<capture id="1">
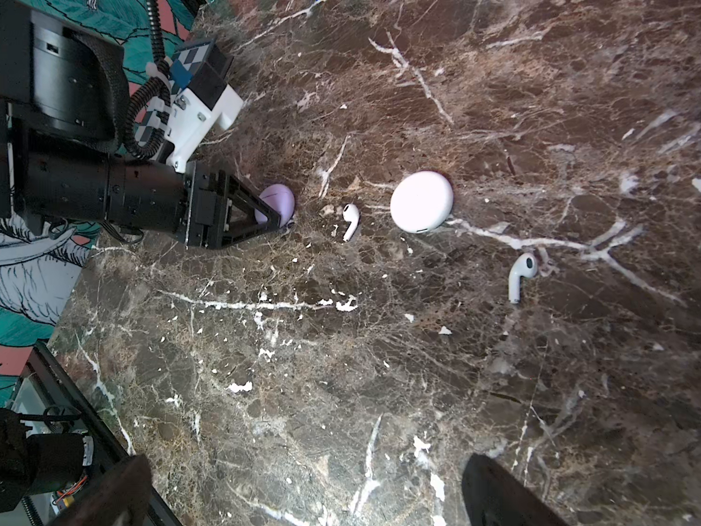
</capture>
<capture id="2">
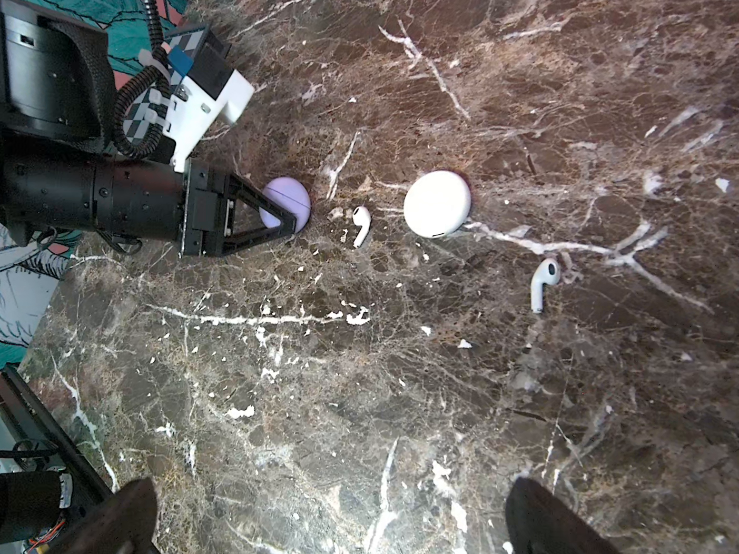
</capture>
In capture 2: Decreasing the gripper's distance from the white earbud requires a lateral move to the right.
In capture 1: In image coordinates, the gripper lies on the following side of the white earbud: left.
